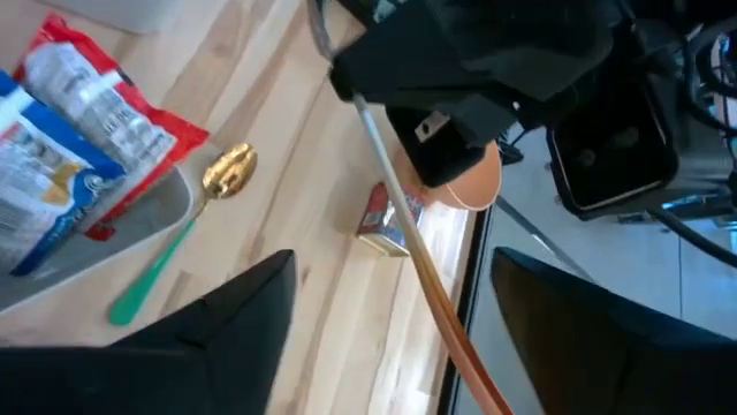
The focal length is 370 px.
Q1. What is the depth value of the green handle at pixel (154, 278)? Round it. Say it as you would aloud.
A1. thirty-four centimetres

Q2. Checking: how far is the spot at pixel (367, 318) from the green handle at pixel (154, 278)? Round it. Say it as you would aloud.
A2. twenty-six centimetres

Q3. Report the depth value at the small red packet at pixel (386, 223). Round it. Say it as you would aloud.
A3. forty-seven centimetres

Q4. Quick one: depth of the spot at pixel (367, 318)? Round it. Say it as you would aloud.
A4. forty-nine centimetres

Q5. Of the two, the spot at pixel (242, 268) and the spot at pixel (433, 364), which one is farther back?
A5. the spot at pixel (433, 364)

Q6. Estimate depth: the spot at pixel (698, 53). Round it. Say it as you would aloud.
A6. fifteen centimetres

Q7. i need the depth for the spot at pixel (651, 266)
Round it. Say it as you would aloud.
A7. three hundred fifty-four centimetres

